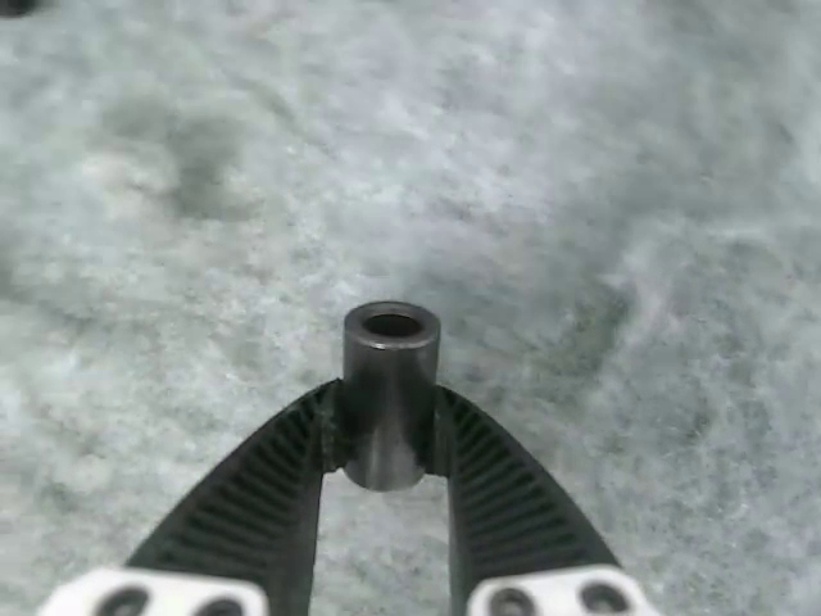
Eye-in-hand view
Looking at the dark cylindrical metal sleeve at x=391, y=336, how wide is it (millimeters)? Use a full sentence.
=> To fit around the dark cylindrical metal sleeve at x=391, y=336, the fingers should spread 18 millimeters.
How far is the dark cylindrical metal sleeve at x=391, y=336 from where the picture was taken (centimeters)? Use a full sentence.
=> From where the picture was taken, the dark cylindrical metal sleeve at x=391, y=336 is about 12.1 centimeters away.
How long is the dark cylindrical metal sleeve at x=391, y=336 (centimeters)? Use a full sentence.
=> The true length of the dark cylindrical metal sleeve at x=391, y=336, not its pixel size, is 3.9 centimeters.
